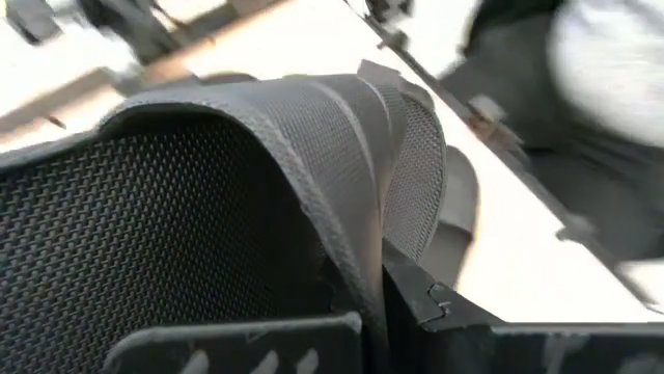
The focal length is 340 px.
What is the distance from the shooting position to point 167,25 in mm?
600

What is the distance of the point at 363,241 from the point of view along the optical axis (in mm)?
80

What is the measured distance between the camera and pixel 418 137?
6.48 inches

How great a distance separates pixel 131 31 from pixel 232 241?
0.623 meters

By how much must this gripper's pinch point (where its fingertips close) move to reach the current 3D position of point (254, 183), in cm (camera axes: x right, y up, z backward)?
(-3.6, 2.1, -0.1)

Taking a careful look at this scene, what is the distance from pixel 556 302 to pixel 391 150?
41.8 centimetres

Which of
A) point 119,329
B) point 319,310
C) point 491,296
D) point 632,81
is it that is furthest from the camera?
point 632,81

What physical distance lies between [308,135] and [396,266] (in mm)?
38

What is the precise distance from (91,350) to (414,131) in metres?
0.147

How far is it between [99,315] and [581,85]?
852 mm

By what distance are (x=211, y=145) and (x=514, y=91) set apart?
84.0cm

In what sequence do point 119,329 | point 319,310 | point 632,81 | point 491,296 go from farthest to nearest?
point 632,81, point 491,296, point 119,329, point 319,310

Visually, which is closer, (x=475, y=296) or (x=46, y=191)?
(x=46, y=191)

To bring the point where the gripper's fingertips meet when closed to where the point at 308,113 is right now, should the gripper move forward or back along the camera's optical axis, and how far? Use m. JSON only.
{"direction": "back", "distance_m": 0.023}

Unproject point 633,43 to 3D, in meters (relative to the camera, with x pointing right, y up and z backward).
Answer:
(0.529, 0.261, -0.590)

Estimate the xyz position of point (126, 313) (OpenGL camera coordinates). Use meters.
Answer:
(-0.059, -0.035, -0.094)

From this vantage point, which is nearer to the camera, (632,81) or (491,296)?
(491,296)

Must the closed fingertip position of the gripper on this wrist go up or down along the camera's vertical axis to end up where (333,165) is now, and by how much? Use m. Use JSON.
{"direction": "up", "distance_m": 0.025}

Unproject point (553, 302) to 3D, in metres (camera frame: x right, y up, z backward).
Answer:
(0.276, -0.142, -0.420)

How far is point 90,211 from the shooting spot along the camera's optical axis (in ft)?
0.286

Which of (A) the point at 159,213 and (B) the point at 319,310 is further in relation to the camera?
(A) the point at 159,213

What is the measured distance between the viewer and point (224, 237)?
108 millimetres

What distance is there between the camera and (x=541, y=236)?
0.453 meters

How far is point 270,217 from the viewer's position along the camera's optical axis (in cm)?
11.7

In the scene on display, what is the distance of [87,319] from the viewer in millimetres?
89

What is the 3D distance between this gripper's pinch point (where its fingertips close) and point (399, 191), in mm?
58

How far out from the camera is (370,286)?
73 mm
